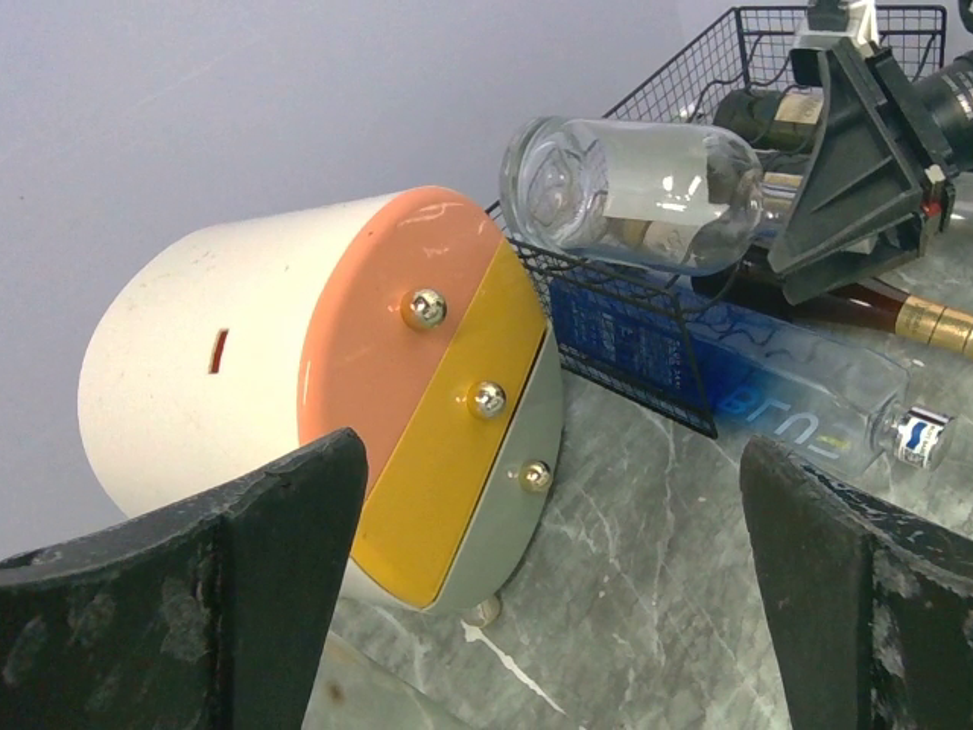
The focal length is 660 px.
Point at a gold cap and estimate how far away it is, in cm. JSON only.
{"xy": [940, 326], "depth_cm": 43.6}
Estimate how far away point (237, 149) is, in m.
0.509
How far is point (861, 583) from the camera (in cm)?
8.6
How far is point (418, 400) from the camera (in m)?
0.341
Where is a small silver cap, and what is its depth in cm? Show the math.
Pixel: (922, 447)
Edges: (913, 464), (931, 410)
Apparent size = √((931 − 913)² + (464 − 410)²) = 57 px
True size ≈ 3.2 cm
Depth = focal length × true size / apparent size = 660 × 3.2 / 57 = 37.1 cm
